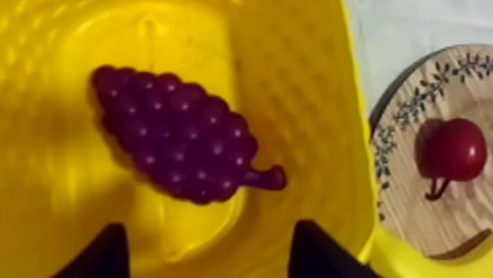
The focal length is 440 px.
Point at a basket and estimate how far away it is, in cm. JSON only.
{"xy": [14, 71], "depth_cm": 23.1}
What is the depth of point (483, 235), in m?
0.32
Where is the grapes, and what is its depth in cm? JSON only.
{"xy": [181, 150], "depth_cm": 25.1}
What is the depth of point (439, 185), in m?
0.32
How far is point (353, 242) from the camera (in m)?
0.20
